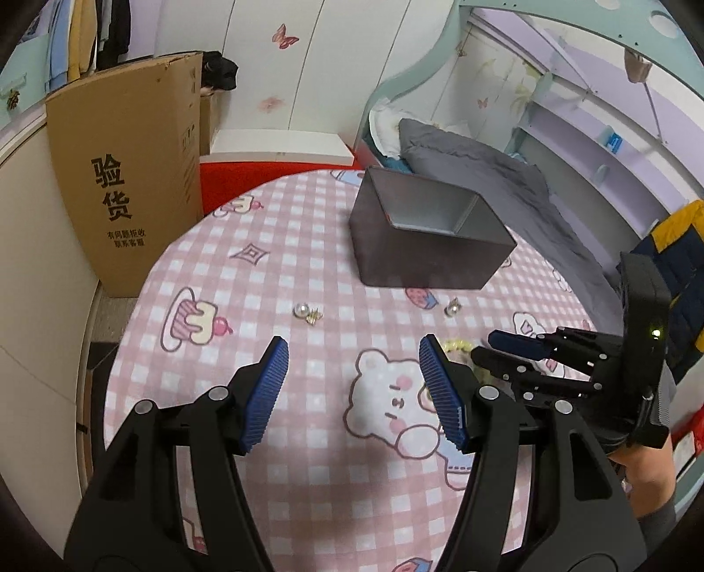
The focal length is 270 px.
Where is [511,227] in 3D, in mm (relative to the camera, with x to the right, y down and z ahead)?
(574, -158, 864)

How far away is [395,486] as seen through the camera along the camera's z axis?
0.126 meters

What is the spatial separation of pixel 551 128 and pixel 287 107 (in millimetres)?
1648

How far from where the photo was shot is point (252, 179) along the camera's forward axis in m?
1.016

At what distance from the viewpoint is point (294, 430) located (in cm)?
14.0

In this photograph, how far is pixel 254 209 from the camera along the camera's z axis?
263mm

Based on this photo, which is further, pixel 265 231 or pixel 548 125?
pixel 548 125

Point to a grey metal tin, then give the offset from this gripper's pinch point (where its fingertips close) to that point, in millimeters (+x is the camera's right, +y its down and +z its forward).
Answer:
(431, 260), offset (65, -43, 90)

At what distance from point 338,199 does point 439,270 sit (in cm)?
14.7

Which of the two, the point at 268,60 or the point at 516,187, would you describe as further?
the point at 516,187

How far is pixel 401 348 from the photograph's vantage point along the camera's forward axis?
200 mm

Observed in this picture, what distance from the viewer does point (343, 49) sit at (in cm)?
97.0

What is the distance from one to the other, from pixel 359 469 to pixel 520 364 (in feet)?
0.428

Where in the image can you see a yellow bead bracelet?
[458,348]

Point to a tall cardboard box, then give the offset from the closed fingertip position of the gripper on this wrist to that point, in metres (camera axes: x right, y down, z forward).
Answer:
(128, 176), offset (-0.606, -0.288, 0.381)

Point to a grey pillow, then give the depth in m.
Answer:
(475, 167), 1.147 m

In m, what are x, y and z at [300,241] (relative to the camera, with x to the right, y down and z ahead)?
(-0.049, -0.027, 0.249)

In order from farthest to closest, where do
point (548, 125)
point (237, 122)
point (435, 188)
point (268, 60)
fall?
point (548, 125) → point (237, 122) → point (268, 60) → point (435, 188)

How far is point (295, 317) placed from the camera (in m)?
0.195

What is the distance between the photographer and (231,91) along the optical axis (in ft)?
3.210

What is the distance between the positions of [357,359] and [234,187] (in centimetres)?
104.8

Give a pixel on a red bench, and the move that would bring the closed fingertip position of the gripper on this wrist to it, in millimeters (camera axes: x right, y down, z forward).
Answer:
(273, 172), offset (-326, -436, 898)
